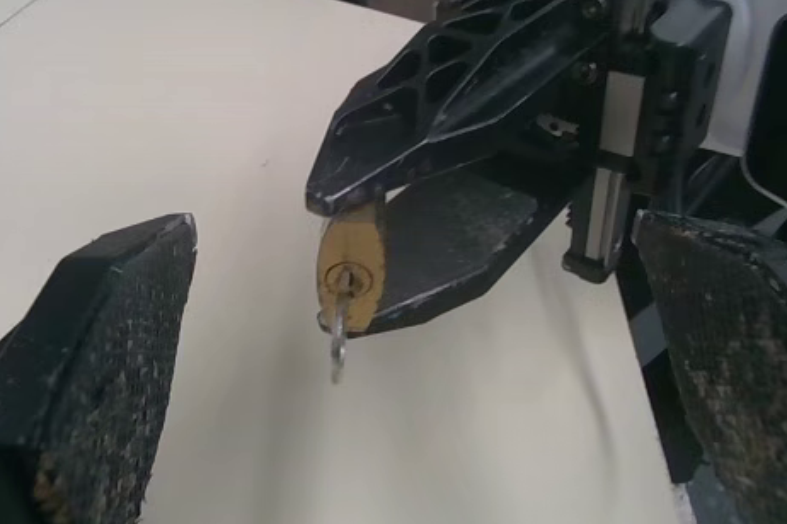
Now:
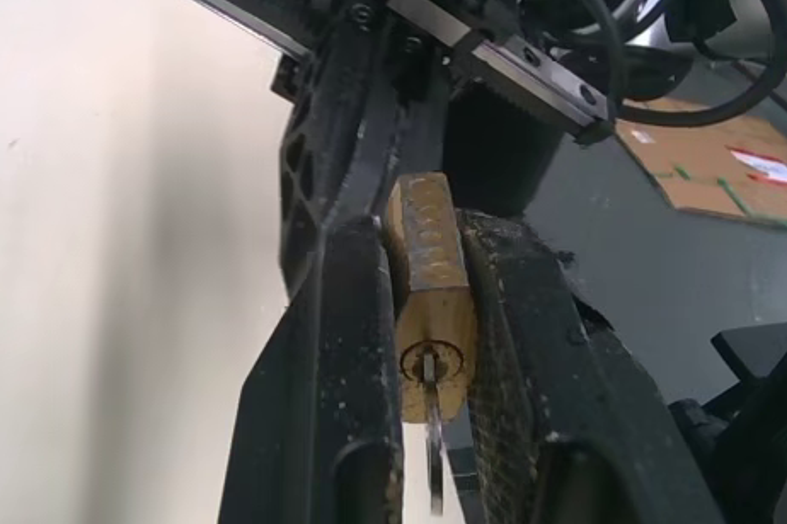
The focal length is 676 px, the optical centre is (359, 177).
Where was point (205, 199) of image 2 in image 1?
hidden
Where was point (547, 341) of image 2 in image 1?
on the gripper
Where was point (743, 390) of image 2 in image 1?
out of view
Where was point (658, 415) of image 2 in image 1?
on the gripper
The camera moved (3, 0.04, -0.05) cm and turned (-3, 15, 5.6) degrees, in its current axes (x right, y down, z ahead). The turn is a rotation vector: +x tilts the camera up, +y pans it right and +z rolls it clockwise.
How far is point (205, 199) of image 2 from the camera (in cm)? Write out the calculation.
Same point in image 1: hidden, so can't triangulate
Estimated depth ≈ 35.6 cm
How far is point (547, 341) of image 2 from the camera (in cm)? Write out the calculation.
Same point in image 1: it moves with the camera, so can't triangulate
Estimated depth ≈ 6.7 cm
